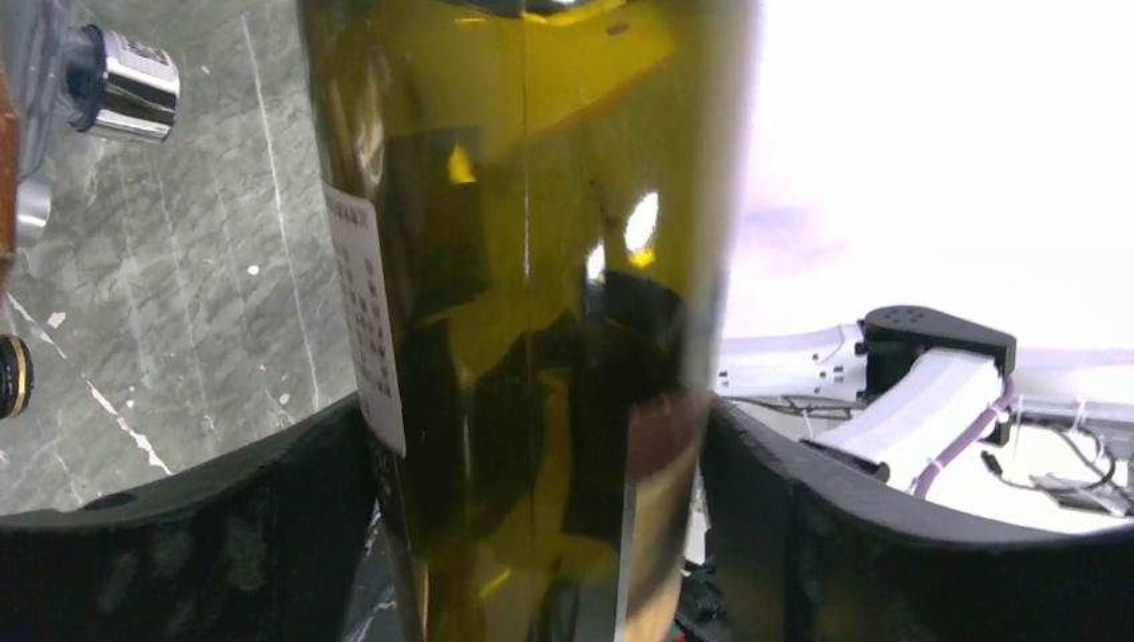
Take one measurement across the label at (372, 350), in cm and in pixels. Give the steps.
True size: about 4.4 cm
Edge pixels: (349, 194), (387, 443)
Size in pixels = sqrt((387 - 349)^2 + (443 - 194)^2) = 252 px
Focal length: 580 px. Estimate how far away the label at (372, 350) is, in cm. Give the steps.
Distance from the camera = focal length * true size / size in pixels = 580 * 4.4 / 252 = 10.1 cm
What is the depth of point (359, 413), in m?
0.118
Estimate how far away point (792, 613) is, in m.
0.079
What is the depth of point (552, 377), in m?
0.094
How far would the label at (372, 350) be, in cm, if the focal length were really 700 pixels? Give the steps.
Distance from the camera = focal length * true size / size in pixels = 700 * 4.4 / 252 = 12.2 cm
